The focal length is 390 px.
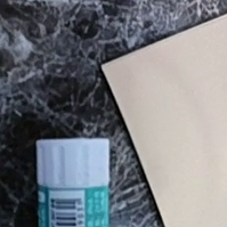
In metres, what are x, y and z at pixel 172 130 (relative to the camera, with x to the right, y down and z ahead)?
(0.025, 0.007, 0.161)

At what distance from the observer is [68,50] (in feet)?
0.464

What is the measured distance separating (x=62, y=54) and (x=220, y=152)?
8.5cm

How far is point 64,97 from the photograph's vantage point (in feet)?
0.455

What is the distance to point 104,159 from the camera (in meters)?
0.120

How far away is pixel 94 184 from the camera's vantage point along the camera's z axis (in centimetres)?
11.6

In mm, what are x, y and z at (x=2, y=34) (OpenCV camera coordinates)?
(-38, -27, 129)

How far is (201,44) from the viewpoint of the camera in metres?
0.172

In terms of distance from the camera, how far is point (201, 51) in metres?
0.172

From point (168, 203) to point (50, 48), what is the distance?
3.05 inches

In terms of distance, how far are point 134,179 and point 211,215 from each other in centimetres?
4.5

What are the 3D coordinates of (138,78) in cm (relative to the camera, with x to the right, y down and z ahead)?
(1.0, -1.4, 15.5)

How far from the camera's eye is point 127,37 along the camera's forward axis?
0.155m

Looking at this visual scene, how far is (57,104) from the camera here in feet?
0.450

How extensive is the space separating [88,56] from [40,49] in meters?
0.019

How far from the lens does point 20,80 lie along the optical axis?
0.131 metres

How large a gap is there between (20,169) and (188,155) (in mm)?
73

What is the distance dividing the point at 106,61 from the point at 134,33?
0.061 feet
